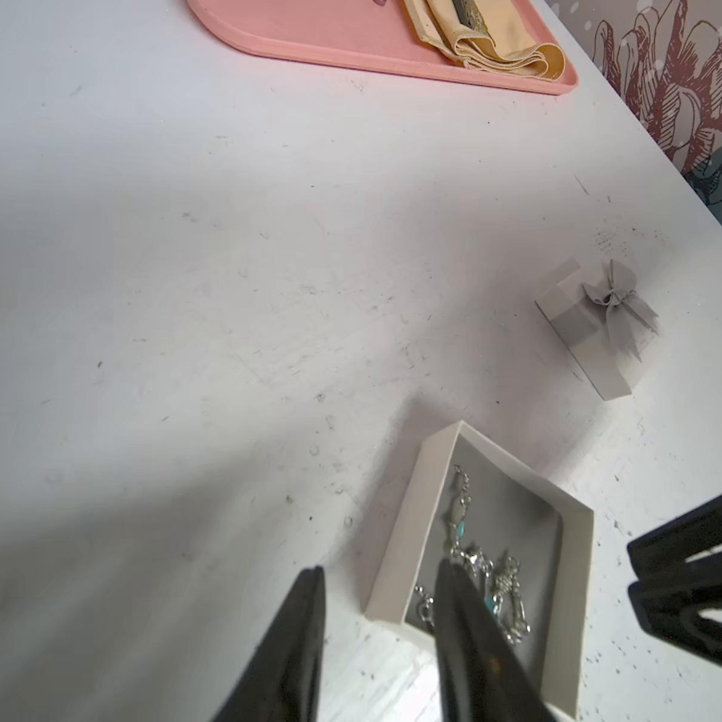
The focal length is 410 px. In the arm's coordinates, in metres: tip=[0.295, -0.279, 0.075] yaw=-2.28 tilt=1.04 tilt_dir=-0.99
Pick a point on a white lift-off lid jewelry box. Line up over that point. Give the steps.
White lift-off lid jewelry box: at (388, 605)
Where the gripper would land: (306, 587)
Error right in the picture ≈ 0.026 m
Error up in the picture ≈ -0.006 m
Picture right, in the arm's axes = (cos(yaw), sin(yaw)) = (cos(-2.28), sin(-2.28)) = (-0.651, -0.759)
Picture up, in the arm's axes = (-sin(yaw), cos(yaw)) = (0.759, -0.651)
Move = error right × picture right + error up × picture up = 0.026 × (-0.651, -0.759) + (-0.006) × (0.759, -0.651) = (-0.021, -0.016) m
Goal = tip + move = (0.295, -0.279) + (-0.021, -0.016) = (0.274, -0.295) m
Length of the move = √((-0.021)² + (-0.016)²) = 0.026 m
Lined up before moving (within 0.02 m)? 0.026 ≥ 0.02, so no
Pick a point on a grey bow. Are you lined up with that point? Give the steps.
Grey bow: at (613, 296)
Where the gripper would land: (306, 587)
Error right in the picture ≈ 0.177 m
Error up in the picture ≈ 0.152 m
Picture right, in the arm's axes = (cos(yaw), sin(yaw)) = (cos(-2.28), sin(-2.28)) = (-0.651, -0.759)
Picture up, in the arm's axes = (-sin(yaw), cos(yaw)) = (0.759, -0.651)
Move = error right × picture right + error up × picture up = 0.177 × (-0.651, -0.759) + 0.152 × (0.759, -0.651) = (0.000, -0.233) m
Goal = tip + move = (0.295, -0.279) + (0.000, -0.233) = (0.295, -0.512) m
Length of the move = √(0.000² + (-0.233)²) = 0.233 m
Lined up (within 0.02 m)? 0.233 ≥ 0.02, so no
